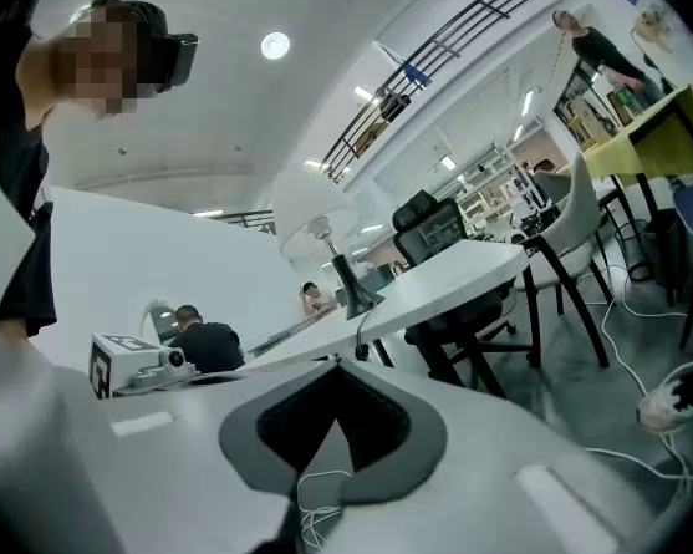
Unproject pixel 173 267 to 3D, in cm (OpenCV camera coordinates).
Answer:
(-182.1, -8.4, 156.2)

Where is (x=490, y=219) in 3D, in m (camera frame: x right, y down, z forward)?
(2.322, -0.896, 2.508)

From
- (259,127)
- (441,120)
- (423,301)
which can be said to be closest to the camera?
(423,301)

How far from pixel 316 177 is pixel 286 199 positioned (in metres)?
0.08

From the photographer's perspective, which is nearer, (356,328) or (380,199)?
(356,328)

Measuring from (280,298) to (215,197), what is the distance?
5415mm

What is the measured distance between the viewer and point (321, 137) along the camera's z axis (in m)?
4.72

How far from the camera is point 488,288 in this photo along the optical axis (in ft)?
0.47

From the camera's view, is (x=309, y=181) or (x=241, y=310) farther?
(x=241, y=310)

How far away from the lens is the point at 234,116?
3.19 meters

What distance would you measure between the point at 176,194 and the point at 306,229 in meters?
6.83

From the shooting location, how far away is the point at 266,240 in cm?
250.7

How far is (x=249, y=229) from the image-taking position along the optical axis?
7.792ft

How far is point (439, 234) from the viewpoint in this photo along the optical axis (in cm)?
112.7

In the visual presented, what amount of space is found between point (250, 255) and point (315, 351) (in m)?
2.35

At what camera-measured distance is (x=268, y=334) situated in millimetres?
2004

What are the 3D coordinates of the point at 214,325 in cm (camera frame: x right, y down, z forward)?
(-87.8, 33.2, 109.0)

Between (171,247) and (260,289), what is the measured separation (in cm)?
115.0

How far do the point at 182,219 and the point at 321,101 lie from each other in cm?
423.0

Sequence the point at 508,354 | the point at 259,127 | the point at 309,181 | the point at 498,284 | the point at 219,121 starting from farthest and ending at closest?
1. the point at 259,127
2. the point at 219,121
3. the point at 508,354
4. the point at 309,181
5. the point at 498,284

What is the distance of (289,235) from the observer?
13.46 inches

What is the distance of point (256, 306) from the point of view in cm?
205.6
